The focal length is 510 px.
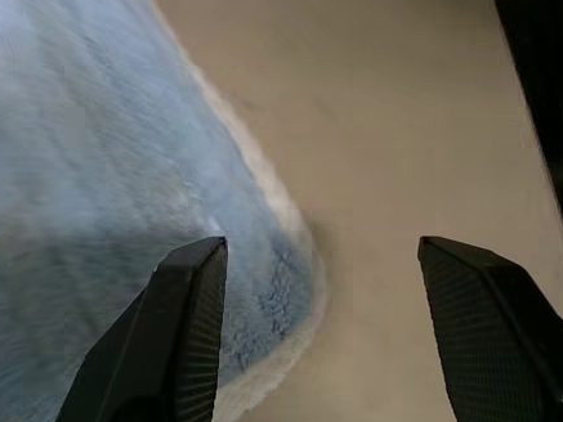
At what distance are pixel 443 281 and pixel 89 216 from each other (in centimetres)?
6.9

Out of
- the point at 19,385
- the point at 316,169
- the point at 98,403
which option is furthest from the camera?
the point at 316,169

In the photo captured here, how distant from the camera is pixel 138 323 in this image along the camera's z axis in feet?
0.221

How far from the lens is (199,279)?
0.076 meters

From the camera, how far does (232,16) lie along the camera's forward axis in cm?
13.6

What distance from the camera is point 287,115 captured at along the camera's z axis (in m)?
0.136

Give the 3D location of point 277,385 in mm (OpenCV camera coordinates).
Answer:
(-1, 37, 108)

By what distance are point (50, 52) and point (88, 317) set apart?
0.192 ft

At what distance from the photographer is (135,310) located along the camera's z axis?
0.233 feet

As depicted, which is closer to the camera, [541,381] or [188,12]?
[541,381]

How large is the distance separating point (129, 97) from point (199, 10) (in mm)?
34

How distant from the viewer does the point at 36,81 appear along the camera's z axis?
0.106 metres

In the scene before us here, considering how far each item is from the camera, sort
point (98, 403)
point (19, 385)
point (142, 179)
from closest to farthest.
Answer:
1. point (98, 403)
2. point (19, 385)
3. point (142, 179)

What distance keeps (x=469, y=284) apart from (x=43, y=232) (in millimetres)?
77

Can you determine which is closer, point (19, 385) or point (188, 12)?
point (19, 385)

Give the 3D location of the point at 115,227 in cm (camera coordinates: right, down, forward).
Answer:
(-3.4, 0.3, 10.2)

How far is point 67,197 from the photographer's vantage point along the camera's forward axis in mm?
100

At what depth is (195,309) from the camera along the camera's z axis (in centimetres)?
7.2

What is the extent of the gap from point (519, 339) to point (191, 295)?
1.73 inches

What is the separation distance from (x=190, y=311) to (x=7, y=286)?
43 mm

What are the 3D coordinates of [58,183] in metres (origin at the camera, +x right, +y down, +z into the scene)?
(-0.045, -0.006, 0.100)

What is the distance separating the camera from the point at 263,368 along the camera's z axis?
10.8 centimetres
